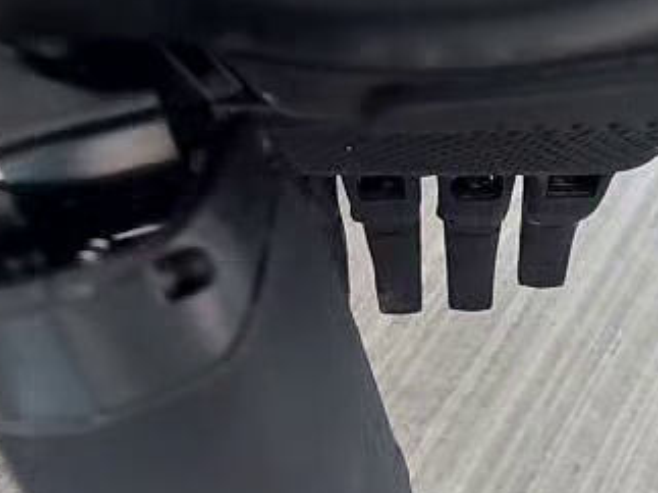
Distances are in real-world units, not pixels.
Straight-line distance, the spot at 496,82 to the spot at 538,64: 5 mm.
Between the spot at 406,343 and the spot at 90,178, the one closer to the camera is the spot at 90,178.
Along the camera's viewing axis, the spot at 506,129 is 71 mm out.
Going straight from the spot at 506,129 to the spot at 636,457 covers 595 mm.
The range from the camera to the spot at 235,365 is 65 mm.
In camera coordinates, the spot at 496,82 has a depth of 62 mm.
The depth of the spot at 538,64 is 59 mm.
